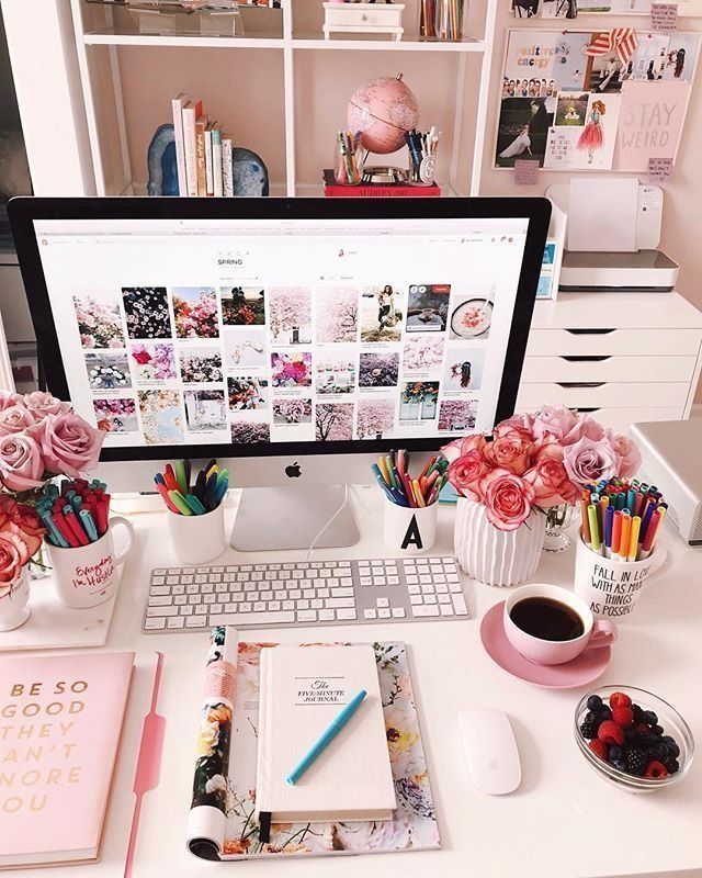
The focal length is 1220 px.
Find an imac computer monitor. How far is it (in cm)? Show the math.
Position in the image: (282, 329)
Opposite edges: (36, 334), (528, 329)
Span in the image = √((528 - 36)² + (334 - 329)²) = 492 px
True span ≈ 61.6 cm
Depth = focal length × true span / span in the image = 1220 × 61.6 / 492 = 152.7 cm
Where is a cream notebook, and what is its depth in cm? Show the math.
Position in the image: (302, 724)
Opposite edges: (310, 648), (332, 819)
Span in the image = √((332 - 310)² + (819 - 648)²) = 172 px
True span ≈ 18.6 cm
Depth = focal length × true span / span in the image = 1220 × 18.6 / 172 = 131.9 cm
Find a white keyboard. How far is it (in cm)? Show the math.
Position in the image: (304, 594)
Opposite edges: (148, 600), (462, 587)
Span in the image = √((462 - 148)² + (600 - 587)²) = 314 px
True span ≈ 39.3 cm
Depth = focal length × true span / span in the image = 1220 × 39.3 / 314 = 152.7 cm
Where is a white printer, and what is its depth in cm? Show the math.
Position in the image: (613, 236)
Opposite edges: (578, 178), (645, 291)
Span in the image = √((645 - 578)² + (291 - 178)²) = 131 px
True span ≈ 34.2 cm
Depth = focal length × true span / span in the image = 1220 × 34.2 / 131 = 318.5 cm
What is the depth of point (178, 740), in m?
1.333
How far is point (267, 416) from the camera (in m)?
1.582
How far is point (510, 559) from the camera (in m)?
1.535
